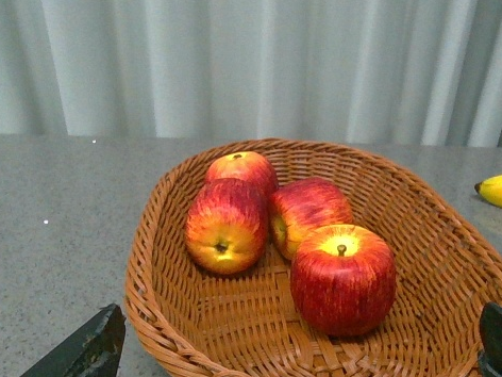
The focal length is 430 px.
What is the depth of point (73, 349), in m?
0.08
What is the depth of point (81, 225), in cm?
42.7
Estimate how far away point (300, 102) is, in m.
0.66
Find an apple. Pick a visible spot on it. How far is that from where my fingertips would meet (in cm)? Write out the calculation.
Where the fingertips would meet: pixel (294, 311), depth ≈ 10.2 cm
Apple: pixel (344, 271), depth ≈ 24.5 cm
Forward = object depth − fingertip depth = 24.5 − 10.2 = 14.3 cm
Right of the fingertips ≈ 4.1 cm
Down from the fingertips ≈ 0.7 cm
Straight-line distance = √(forward² + right² + down²) = √(14.3² + 4.1² + 0.7²) = 14.9 cm
